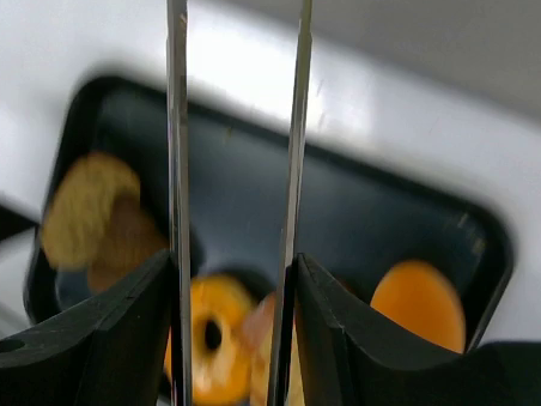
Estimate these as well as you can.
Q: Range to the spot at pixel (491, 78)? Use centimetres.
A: 30.0 cm.
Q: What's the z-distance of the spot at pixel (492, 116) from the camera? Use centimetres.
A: 30.4 cm.
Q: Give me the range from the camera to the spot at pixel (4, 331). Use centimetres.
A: 44.8 cm.
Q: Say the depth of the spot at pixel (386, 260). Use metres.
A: 0.339 m.
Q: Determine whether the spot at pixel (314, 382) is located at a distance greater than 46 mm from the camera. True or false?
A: True.
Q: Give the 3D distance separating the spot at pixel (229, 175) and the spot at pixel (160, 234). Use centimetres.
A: 7.7 cm.
